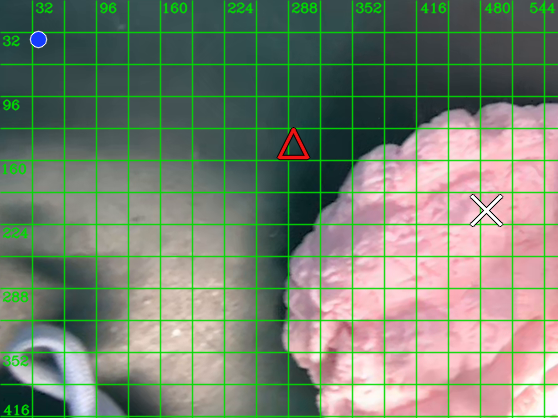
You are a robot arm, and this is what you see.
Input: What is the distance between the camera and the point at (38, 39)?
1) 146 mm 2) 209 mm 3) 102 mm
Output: 1)
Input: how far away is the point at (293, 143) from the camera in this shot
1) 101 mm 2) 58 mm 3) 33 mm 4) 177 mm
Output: 4)
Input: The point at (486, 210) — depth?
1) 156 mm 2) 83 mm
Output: 1)
